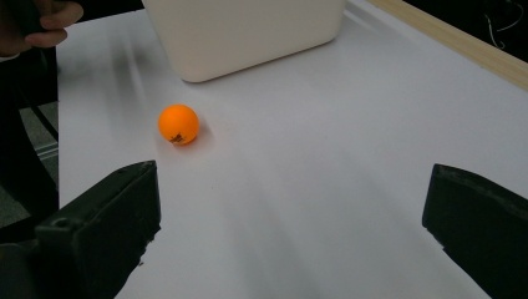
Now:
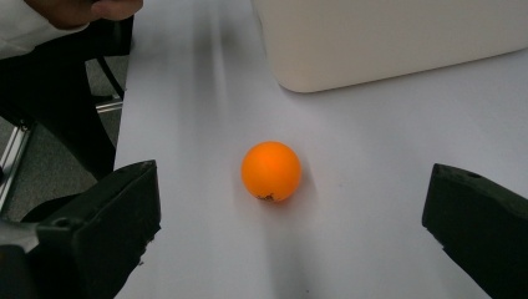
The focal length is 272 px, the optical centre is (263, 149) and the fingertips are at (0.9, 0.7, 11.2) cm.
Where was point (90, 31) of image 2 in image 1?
[20, 61]
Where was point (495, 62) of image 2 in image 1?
[321, 49]
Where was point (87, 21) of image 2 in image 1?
[18, 52]
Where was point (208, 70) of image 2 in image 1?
[127, 80]
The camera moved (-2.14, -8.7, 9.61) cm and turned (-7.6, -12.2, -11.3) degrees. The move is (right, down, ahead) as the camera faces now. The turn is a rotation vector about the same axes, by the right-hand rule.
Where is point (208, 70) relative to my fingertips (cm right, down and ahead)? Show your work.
In image 1: (127, 80)
Lens distortion: small
With the camera's turn undone = (127, 80) rotated by (7.6, 12.2, 11.3) degrees = (207, 27)
Shift in y = 27 − 70 = -43 px
Pixels from centre = 27 − 149 = -122 px
Depth = (focal length × move down − pixels from centre × move ahead) / shift = (272 × (-8.7) − (-122) × 9.61) / (-43) = (-2366.4 − (-1172.42)) / (-43) = -1193.98 / (-43) = 27.8 cm
Right of the camera = (x − centre x) × depth / focal length = (208 − 263) × 27.8 / 272 = -5.6 cm
Down from the camera = (y − centre y) × depth / focal length = (70 − 149) × 27.8 / 272 = -8.1 cm
From the fingertips = (right, down, depth) − fingertips = (-5.6, -8.1, 27.8) − (0.9, 0.7, 11.2) = (-6.5, -8.8, 16.6) cm
Between the fingers? no
